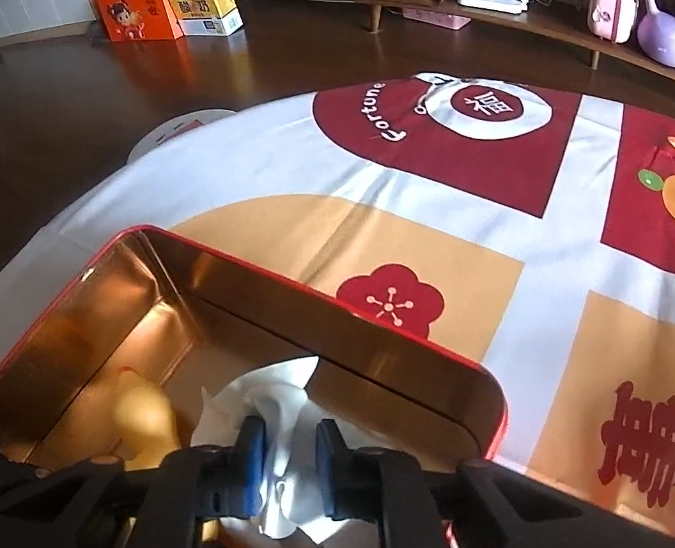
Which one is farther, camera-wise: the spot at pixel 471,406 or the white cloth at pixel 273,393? spot at pixel 471,406
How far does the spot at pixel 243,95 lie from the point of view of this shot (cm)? 142.0
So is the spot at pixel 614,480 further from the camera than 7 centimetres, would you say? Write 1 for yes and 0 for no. 1
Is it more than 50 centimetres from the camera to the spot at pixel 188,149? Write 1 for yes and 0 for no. 0
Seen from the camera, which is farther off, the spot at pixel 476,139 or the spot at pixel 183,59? spot at pixel 183,59
